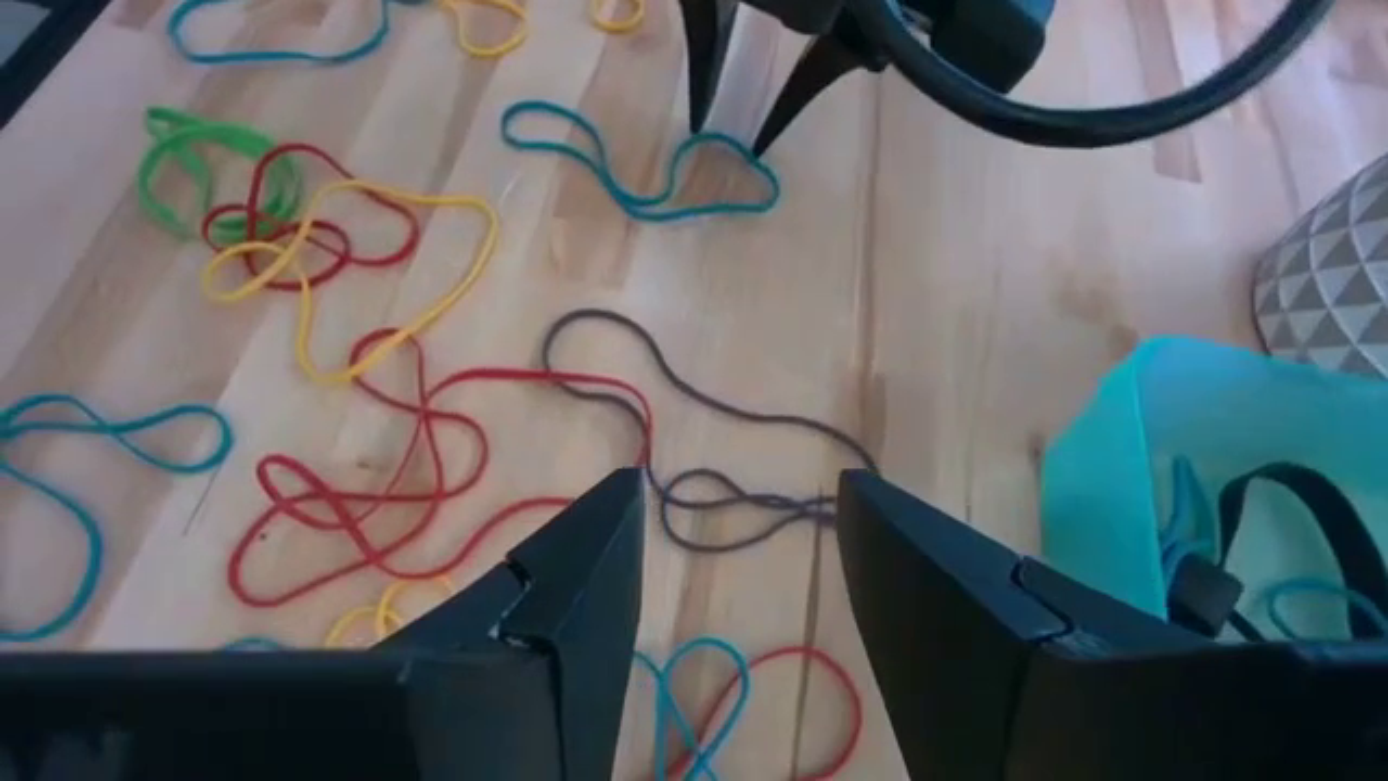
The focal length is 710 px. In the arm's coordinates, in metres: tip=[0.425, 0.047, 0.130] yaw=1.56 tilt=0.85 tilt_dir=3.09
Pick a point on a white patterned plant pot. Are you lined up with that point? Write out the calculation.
White patterned plant pot: at (1324, 270)
Where the gripper would land if lowered vertically: (705, 641)
Error right in the picture ≈ 0.244 m
Error up in the picture ≈ 0.135 m
Picture right, in the arm's axes = (cos(yaw), sin(yaw)) = (cos(1.56), sin(1.56)) = (0.011, 1.000)
Picture up, in the arm's axes = (-sin(yaw), cos(yaw)) = (-1.000, 0.011)
Move = error right · picture right + error up · picture up = 0.244 · (0.011, 1.000) + 0.135 · (-1.000, 0.011) = (-0.132, 0.245) m
Goal = tip + move = (0.425, 0.047) + (-0.132, 0.245) = (0.293, 0.292) m
Length of the move = √((-0.132)² + 0.245²) = 0.278 m
Lined up (within 0.02 m)? 0.278 ≥ 0.02, so no
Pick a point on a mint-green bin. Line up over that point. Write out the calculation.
Mint-green bin: at (1198, 400)
Where the gripper would land if lowered vertically: (705, 641)
Error right in the picture ≈ 0.168 m
Error up in the picture ≈ 0.074 m
Picture right, in the arm's axes = (cos(yaw), sin(yaw)) = (cos(1.56), sin(1.56)) = (0.011, 1.000)
Picture up, in the arm's axes = (-sin(yaw), cos(yaw)) = (-1.000, 0.011)
Move = error right · picture right + error up · picture up = 0.168 · (0.011, 1.000) + 0.074 · (-1.000, 0.011) = (-0.072, 0.169) m
Goal = tip + move = (0.425, 0.047) + (-0.072, 0.169) = (0.353, 0.216) m
Length of the move = √((-0.072)² + 0.169²) = 0.184 m
Lined up before moving (within 0.02 m)? 0.184 ≥ 0.02, so no
